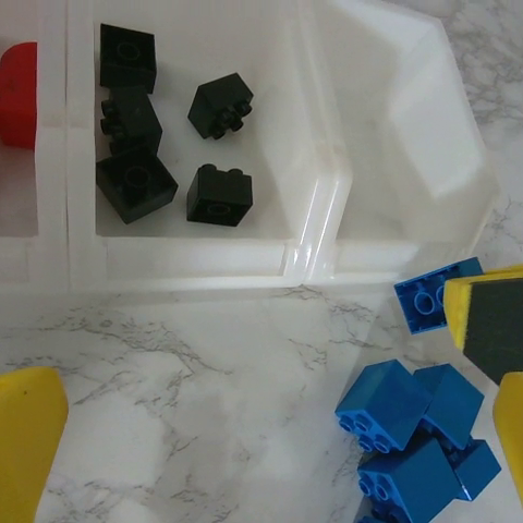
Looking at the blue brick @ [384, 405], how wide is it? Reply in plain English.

Roughly 1.6 inches.

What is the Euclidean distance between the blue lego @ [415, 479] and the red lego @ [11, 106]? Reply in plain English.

approx 11.1 inches

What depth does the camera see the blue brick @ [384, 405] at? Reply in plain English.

It's 9.2 inches away.

